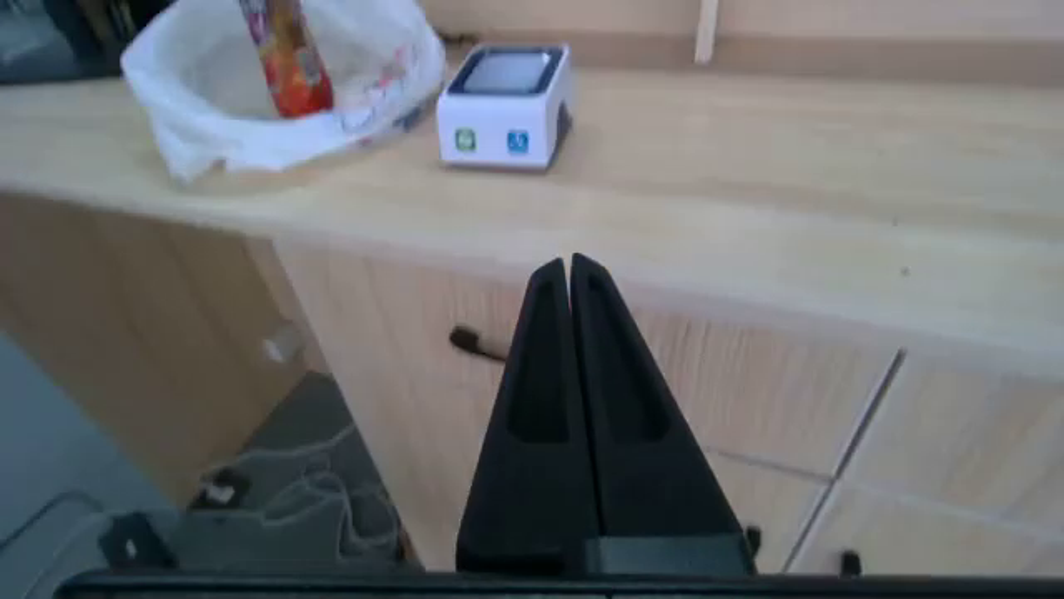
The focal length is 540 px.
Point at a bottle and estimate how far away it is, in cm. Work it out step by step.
Position in the image: (296, 77)
Endpoints: (262, 62), (312, 45)
Size in pixels = √((312 − 262)² + (62 − 45)²) = 53 px
Real size ≈ 5.6 cm
Depth = focal length × real size ÷ size in pixels = 540 × 5.6 ÷ 53 = 57.1 cm
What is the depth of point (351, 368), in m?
0.565
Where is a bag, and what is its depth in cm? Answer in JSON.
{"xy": [190, 59], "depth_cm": 58.1}
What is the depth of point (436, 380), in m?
0.523
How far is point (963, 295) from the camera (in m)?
0.319
